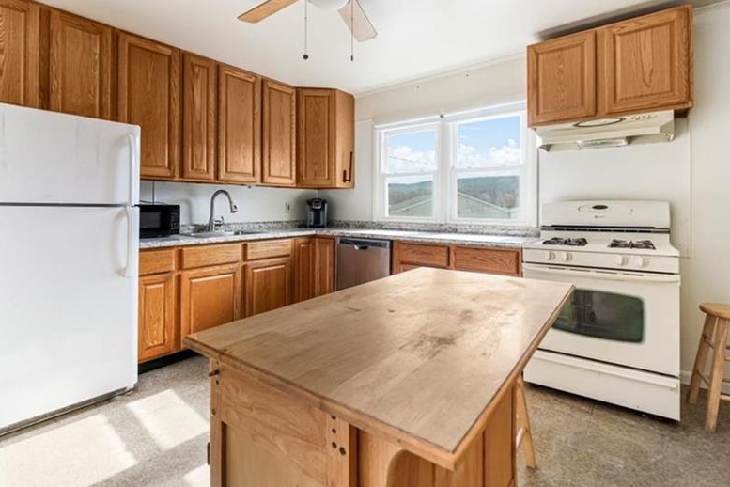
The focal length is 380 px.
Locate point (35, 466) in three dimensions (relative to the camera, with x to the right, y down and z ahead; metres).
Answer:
(-1.48, 0.99, 1.74)

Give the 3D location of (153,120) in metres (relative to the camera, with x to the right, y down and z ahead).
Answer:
(-1.61, -0.94, 2.76)

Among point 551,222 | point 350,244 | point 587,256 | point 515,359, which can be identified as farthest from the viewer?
point 350,244

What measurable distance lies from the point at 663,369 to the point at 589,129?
151 centimetres

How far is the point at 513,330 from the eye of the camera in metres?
1.02

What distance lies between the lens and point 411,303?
129cm

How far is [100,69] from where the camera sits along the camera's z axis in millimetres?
2452

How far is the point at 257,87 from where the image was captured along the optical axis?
11.4 feet

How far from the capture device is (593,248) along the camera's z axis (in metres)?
2.28

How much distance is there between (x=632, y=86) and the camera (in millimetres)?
2261

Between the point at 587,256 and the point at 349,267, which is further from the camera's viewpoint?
the point at 349,267

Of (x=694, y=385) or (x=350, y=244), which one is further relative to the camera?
(x=350, y=244)

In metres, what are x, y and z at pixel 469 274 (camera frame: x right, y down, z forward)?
(0.49, 0.14, 1.79)

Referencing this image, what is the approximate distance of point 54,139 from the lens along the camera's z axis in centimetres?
194

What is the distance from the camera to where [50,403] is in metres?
2.06

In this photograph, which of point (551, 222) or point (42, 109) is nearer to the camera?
point (42, 109)

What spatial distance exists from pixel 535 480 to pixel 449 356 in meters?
1.31

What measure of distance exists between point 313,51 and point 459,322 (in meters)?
2.65

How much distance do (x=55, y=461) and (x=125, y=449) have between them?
0.91 ft

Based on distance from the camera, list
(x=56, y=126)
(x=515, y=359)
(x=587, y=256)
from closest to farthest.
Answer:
(x=515, y=359), (x=56, y=126), (x=587, y=256)

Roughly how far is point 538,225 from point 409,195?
133 centimetres

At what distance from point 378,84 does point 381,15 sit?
4.68 feet

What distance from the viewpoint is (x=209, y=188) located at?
11.7ft
